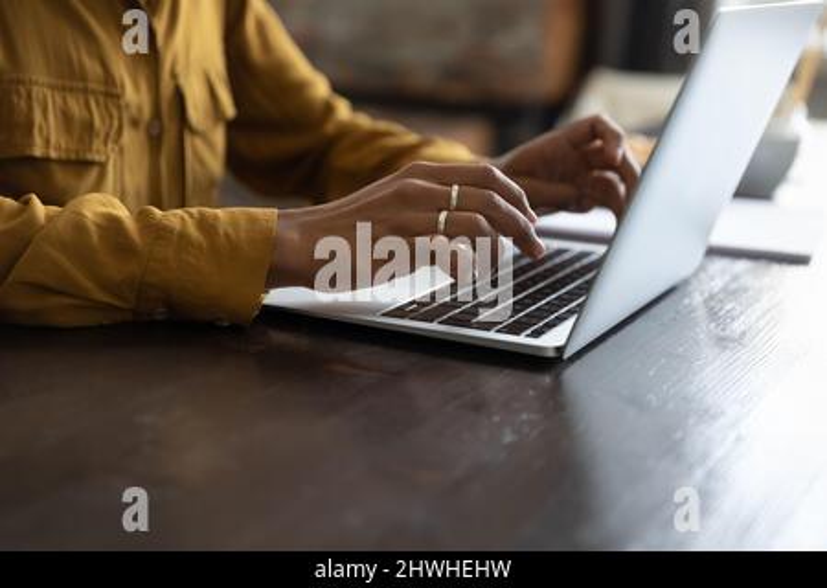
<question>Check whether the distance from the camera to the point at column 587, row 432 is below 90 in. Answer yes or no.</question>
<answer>yes</answer>
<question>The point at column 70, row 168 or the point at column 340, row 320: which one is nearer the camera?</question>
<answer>the point at column 340, row 320</answer>
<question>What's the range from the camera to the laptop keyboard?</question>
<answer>about 47 in</answer>
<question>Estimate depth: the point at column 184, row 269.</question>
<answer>about 44 in</answer>
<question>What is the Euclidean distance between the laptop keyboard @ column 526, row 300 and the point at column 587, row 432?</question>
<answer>about 9 in</answer>
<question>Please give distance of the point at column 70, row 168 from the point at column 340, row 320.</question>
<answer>about 14 in</answer>
